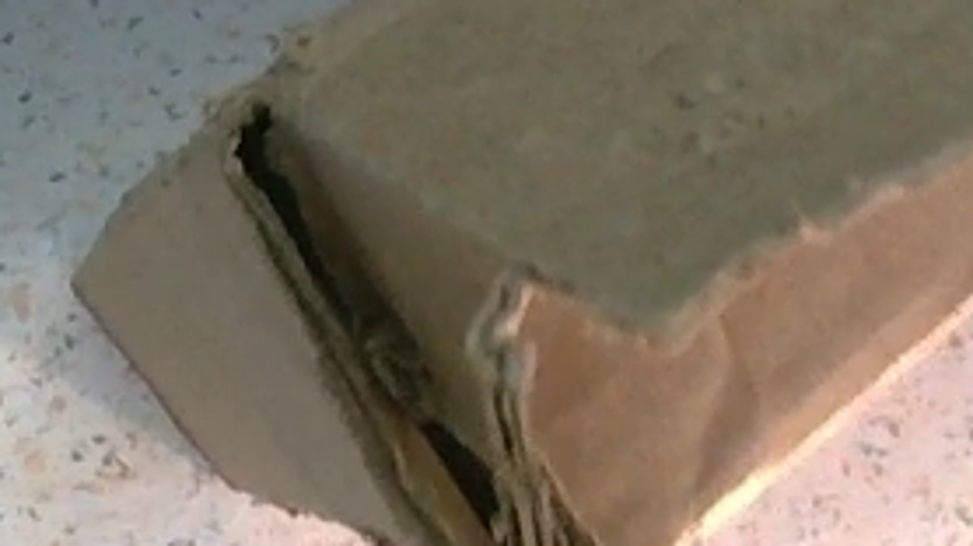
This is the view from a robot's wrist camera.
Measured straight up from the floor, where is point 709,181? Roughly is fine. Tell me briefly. Its height is 19 centimeters.
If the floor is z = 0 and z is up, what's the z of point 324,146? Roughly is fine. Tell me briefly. Its height is 17 centimeters.
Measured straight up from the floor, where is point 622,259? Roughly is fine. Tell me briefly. It's 19 centimeters up.
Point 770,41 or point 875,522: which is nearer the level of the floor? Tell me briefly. It's point 875,522.
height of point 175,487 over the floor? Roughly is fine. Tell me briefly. It's 0 centimeters up.
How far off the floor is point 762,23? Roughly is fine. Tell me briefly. It's 18 centimeters up.
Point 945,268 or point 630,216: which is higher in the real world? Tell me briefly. Point 630,216 is higher.
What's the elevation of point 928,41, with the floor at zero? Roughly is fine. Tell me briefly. It's 19 centimeters up.
